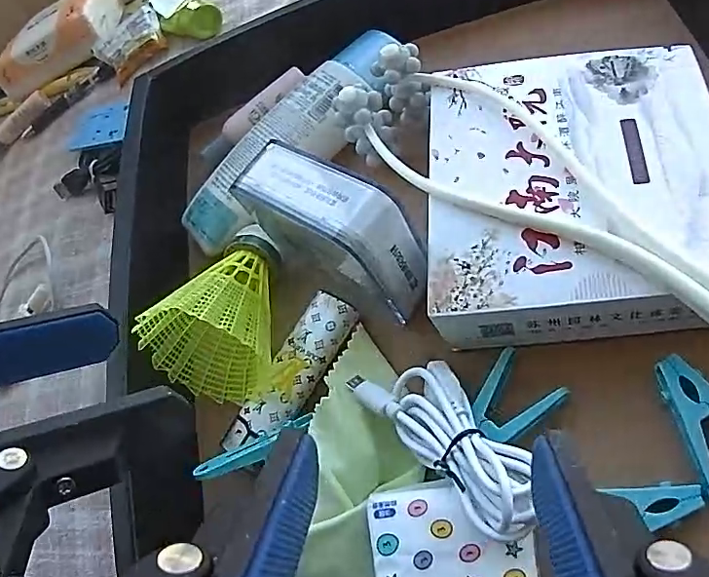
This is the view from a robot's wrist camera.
shallower of the yellow shuttlecock at x=211, y=336 and the spot at x=482, y=441:
the spot at x=482, y=441
distance camera to the flowered box at x=664, y=110:
207 mm
far object the spot at x=679, y=433 vs the spot at x=532, y=22:
the spot at x=532, y=22
